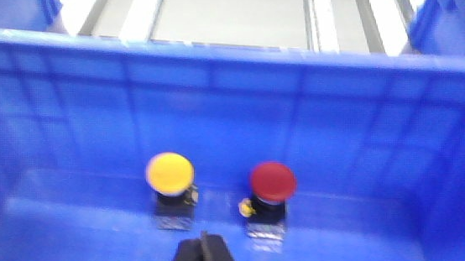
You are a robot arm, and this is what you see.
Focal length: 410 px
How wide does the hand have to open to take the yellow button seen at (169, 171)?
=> 3.8 cm.
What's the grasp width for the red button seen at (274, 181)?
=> 3.6 cm.
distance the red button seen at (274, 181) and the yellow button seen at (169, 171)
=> 8.4 cm.
